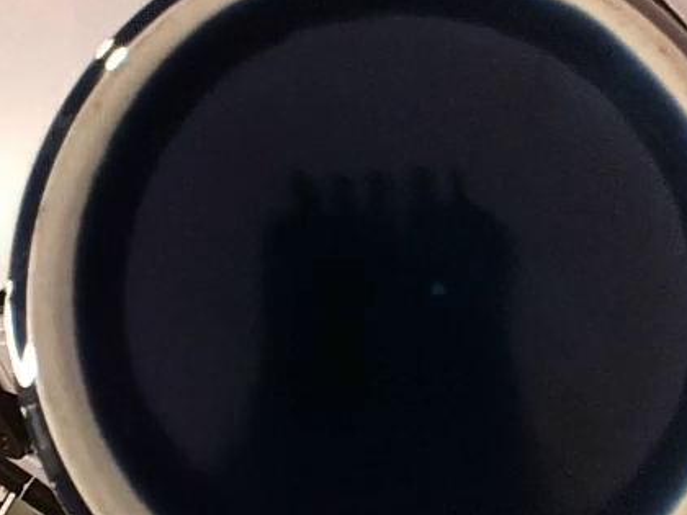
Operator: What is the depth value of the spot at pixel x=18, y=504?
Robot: Somewhere near 75.8 cm.
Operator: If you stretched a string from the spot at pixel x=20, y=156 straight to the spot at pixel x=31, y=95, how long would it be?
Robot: approx 7.5 cm
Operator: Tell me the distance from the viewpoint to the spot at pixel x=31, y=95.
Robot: Somewhere near 58.6 cm.
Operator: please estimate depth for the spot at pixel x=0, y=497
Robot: About 74.7 cm from the camera.
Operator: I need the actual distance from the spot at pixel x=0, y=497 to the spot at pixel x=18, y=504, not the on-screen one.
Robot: approx 3.3 cm
